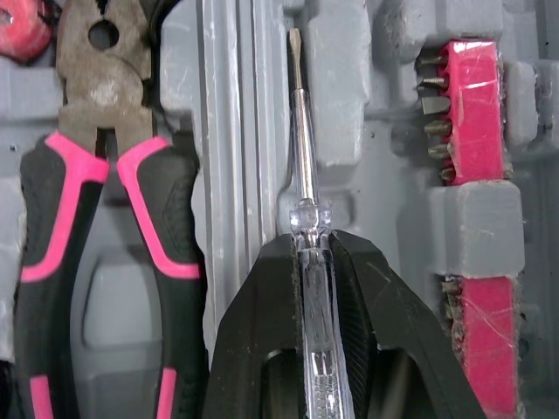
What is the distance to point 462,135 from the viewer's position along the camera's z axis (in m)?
0.107

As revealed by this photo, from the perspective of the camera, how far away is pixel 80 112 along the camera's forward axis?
4.12 inches

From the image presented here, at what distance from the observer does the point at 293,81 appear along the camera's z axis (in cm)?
11.0

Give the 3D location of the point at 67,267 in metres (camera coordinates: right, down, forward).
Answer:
(-0.064, 0.017, 0.101)

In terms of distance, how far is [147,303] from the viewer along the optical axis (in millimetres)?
113

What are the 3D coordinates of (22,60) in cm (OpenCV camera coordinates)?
(-8.6, -5.0, 11.2)

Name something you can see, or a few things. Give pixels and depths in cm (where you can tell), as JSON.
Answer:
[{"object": "pink plastic bit holder", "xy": [476, 97], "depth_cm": 10.7}, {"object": "clear plastic handle", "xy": [305, 210]}]

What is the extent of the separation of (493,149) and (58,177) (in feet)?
0.437

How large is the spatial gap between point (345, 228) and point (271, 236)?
2.6cm

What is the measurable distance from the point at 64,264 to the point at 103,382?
44 mm

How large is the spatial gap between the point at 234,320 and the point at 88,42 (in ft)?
0.321

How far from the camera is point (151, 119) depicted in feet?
0.351

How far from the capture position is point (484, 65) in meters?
0.107

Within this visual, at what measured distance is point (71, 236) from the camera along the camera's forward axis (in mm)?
100

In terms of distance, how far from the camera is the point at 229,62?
0.109 metres
